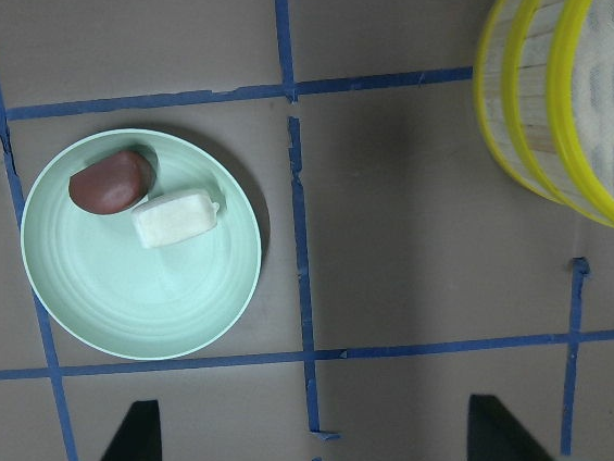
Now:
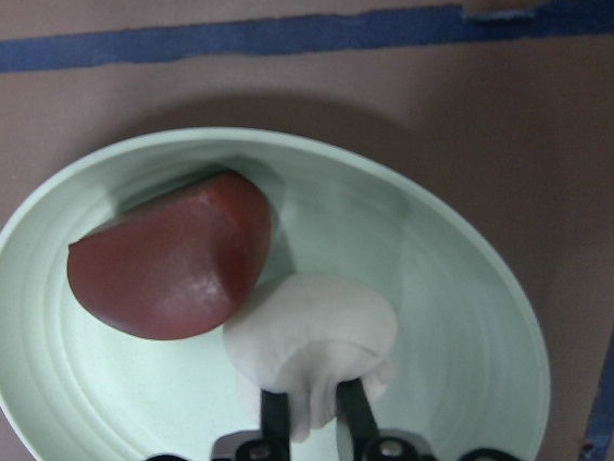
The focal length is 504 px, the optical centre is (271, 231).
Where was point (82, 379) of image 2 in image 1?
[65, 261]
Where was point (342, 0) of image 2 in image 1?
[171, 89]
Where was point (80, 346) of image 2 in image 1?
[65, 242]
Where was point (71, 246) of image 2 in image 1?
[70, 177]
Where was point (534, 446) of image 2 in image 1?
[260, 256]
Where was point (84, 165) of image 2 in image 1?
[75, 148]
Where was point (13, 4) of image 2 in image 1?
[47, 91]
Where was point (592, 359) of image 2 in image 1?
[289, 228]
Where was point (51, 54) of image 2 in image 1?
[61, 110]
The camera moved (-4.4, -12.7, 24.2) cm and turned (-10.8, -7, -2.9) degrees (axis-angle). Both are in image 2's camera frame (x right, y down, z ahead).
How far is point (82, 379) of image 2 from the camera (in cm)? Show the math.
Match in image 1: (65, 261)
Lens distortion: small
Corrected for the turn = (65, 261) rotated by (10.8, 7, 2.9) degrees = (134, 158)
Parallax in y = 158 - 379 = -221 px
Pixels from centre = 158 - 231 = -73 px
Depth = (focal length × move down - pixels from centre × move ahead) / parallax = (504 × (-12.7) - (-73) × 24.2) / (-221) = (-6400.8 - (-1766.6)) / (-221) = -4634.2 / (-221) = 21.0 cm
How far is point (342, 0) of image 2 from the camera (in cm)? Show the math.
Match in image 1: (171, 89)
Lens distortion: small
Corrected for the turn = (171, 89) rotated by (10.8, 7, 2.9) degrees = (239, -21)
Parallax in x = 239 - 342 = -103 px
Pixels from centre = 239 - 271 = -32 px
Depth = (focal length × move right - pixels from centre × move ahead) / parallax = (504 × (-4.4) - (-32) × 24.2) / (-103) = (-2217.6 - (-774.4)) / (-103) = -1443.2 / (-103) = 14.0 cm
